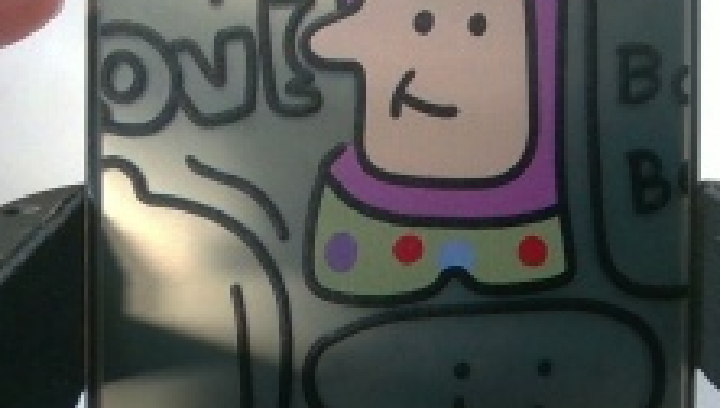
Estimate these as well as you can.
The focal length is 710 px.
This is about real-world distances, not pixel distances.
(1) What distance separates the spot at x=102, y=186 from the spot at x=270, y=399? Roughly is fine. Reply in plain English.
Solution: Straight-line distance, the spot at x=102, y=186 to the spot at x=270, y=399: 0.03 m.
(2) What distance is the spot at x=585, y=53 from the camera at? Roughly is fine. Reply in plain English.
Solution: The spot at x=585, y=53 is at a depth of 0.09 m.
(3) How far off is the spot at x=296, y=386 from the spot at x=637, y=21? Roughly is fine. Reply in plain English.
Solution: The real-world distance between the spot at x=637, y=21 and the spot at x=296, y=386 is approximately 0.06 m.
(4) how far away is the spot at x=296, y=386 from the camera in this shot
Roughly is fine. Reply in plain English.
Solution: Relative to the camera, the spot at x=296, y=386 sits at a depth of 0.08 m.
